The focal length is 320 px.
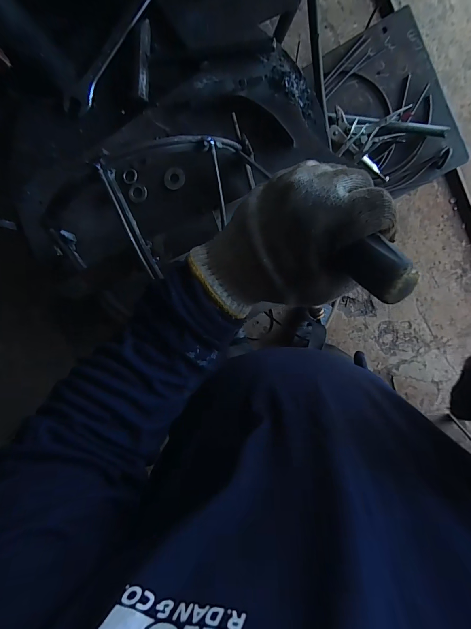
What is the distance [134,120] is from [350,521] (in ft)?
1.539

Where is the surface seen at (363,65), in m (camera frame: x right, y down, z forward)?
(0.259, -0.501, 0.645)

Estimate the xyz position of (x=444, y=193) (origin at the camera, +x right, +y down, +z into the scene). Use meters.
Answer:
(0.739, -0.427, 1.131)

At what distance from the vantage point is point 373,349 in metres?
1.224

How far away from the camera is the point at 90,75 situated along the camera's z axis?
419mm

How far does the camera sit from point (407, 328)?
1.197 m

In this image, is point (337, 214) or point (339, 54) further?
point (339, 54)

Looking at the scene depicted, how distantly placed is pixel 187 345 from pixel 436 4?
1.598 metres

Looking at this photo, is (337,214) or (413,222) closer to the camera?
(337,214)

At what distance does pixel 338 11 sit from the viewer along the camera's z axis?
1136mm

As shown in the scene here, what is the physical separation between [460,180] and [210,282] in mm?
1250

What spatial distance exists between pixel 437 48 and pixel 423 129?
2.694 feet

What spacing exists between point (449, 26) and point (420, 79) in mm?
816

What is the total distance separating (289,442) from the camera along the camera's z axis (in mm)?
222

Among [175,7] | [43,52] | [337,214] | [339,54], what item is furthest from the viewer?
[339,54]

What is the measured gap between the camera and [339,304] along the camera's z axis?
1207 millimetres

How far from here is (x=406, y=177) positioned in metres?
0.659

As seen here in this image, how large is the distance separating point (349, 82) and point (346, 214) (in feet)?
2.101

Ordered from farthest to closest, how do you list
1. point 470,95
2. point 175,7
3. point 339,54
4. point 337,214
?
point 470,95
point 339,54
point 175,7
point 337,214

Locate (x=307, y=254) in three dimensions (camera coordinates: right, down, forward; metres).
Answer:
(0.046, -0.039, 0.207)

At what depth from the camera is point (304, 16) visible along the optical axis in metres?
1.120

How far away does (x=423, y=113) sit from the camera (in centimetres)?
64.4
